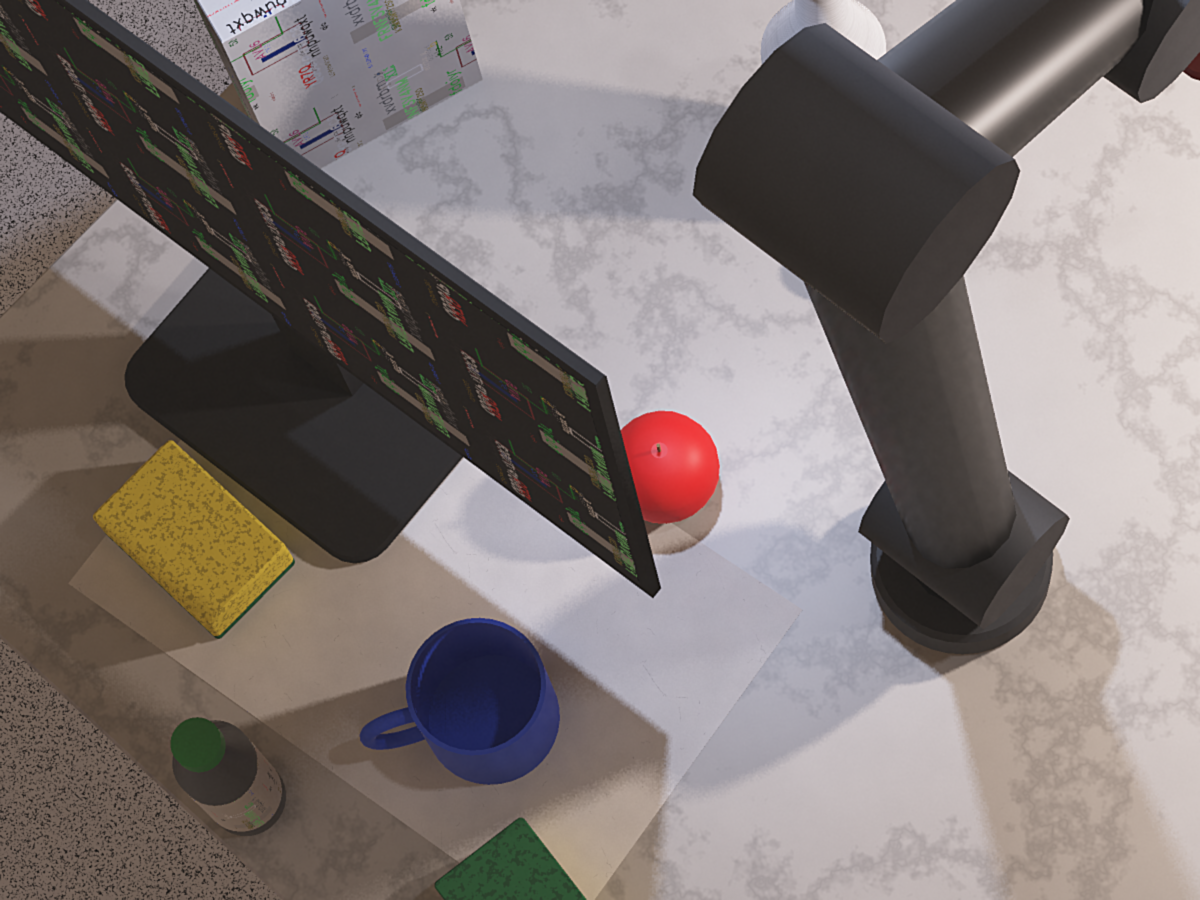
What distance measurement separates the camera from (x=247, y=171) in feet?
5.19

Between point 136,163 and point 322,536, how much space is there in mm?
303

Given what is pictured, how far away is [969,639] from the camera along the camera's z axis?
6.139 feet

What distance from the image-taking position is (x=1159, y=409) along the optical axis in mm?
1942

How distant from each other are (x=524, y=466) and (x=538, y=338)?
0.27m

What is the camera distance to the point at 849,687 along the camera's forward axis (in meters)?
1.90

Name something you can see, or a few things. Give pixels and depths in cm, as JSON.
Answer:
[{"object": "monitor", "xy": [324, 311], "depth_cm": 175.5}, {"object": "mug", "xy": [475, 703], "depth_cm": 191.6}]

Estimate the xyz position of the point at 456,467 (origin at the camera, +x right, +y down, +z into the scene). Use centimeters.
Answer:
(-9.3, 1.1, 197.2)

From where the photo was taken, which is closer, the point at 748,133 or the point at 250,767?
the point at 748,133

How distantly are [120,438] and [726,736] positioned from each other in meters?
0.45

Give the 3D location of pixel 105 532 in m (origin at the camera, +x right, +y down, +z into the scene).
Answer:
(-0.320, 0.053, 1.964)

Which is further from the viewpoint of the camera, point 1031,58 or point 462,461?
point 462,461

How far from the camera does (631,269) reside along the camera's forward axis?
6.581 feet

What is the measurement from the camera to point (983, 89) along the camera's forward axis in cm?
121.3

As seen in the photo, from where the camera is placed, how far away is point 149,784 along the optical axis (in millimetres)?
2608

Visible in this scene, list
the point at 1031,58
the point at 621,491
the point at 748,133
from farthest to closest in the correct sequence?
the point at 621,491
the point at 1031,58
the point at 748,133

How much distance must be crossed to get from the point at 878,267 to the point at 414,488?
857 mm

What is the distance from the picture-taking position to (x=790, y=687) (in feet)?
6.25
